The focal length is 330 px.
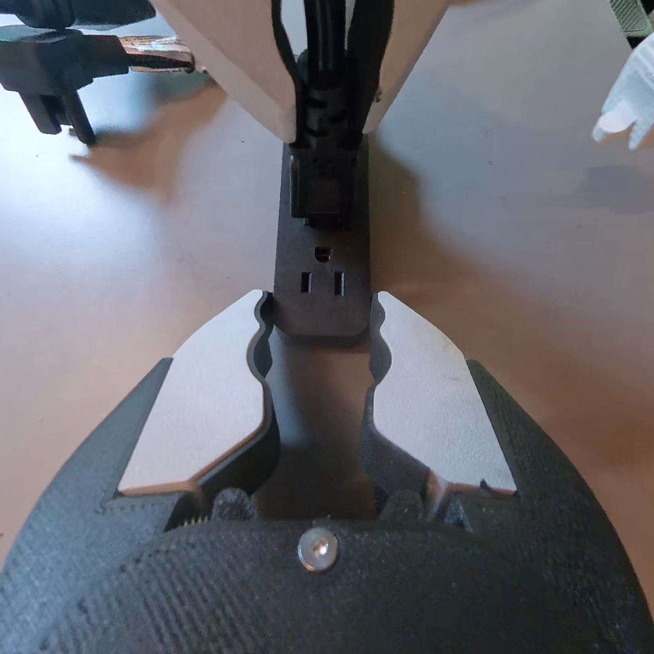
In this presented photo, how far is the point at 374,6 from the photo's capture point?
6.9 cm

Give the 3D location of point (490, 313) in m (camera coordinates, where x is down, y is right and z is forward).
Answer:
(-0.006, 0.076, 0.156)

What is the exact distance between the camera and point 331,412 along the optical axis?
14.1 centimetres

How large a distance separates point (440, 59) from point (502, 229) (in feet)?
0.370

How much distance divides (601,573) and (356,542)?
38mm

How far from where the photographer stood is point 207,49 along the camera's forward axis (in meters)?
0.064

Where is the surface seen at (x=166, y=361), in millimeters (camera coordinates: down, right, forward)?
(9, -44, 91)

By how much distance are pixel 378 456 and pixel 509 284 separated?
126 millimetres

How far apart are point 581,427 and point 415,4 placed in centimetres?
16.1

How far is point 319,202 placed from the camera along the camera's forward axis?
0.120 metres

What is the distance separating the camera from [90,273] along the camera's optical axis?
5.92 inches

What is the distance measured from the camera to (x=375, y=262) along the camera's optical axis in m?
0.159

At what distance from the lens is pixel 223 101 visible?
0.179m

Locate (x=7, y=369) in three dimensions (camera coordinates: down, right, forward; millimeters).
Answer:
(18, -134, 138)

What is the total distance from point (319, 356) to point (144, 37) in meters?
0.174

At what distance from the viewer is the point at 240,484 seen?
71 mm

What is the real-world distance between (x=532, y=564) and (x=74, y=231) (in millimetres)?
200

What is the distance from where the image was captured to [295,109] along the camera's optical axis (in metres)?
0.079
